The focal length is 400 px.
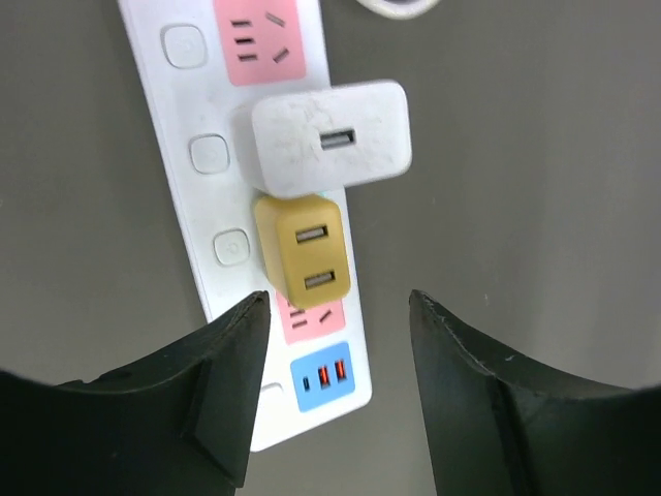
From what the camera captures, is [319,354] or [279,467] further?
[279,467]

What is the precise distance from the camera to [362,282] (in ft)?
0.82

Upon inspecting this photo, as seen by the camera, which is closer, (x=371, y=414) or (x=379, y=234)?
(x=379, y=234)

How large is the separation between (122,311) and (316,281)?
0.11 metres

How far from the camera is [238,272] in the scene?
187 millimetres

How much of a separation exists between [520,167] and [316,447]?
0.23 meters

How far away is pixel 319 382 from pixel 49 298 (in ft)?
0.45

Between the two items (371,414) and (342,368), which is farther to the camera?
(371,414)

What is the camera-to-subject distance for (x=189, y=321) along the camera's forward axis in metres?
0.21

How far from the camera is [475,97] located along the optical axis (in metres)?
0.25

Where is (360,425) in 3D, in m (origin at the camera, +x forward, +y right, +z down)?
(0.279, 0.017, 0.122)

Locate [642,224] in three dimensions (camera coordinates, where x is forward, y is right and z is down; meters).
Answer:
(0.346, 0.267, -0.021)

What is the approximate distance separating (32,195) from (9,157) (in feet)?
0.06

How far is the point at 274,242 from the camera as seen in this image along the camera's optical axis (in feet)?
0.50

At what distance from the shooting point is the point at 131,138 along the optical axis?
0.18 metres

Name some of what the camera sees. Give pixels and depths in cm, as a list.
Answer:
- yellow plug (303, 253): 15.1 cm

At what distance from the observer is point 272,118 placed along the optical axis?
123 mm

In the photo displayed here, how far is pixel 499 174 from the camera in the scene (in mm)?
270
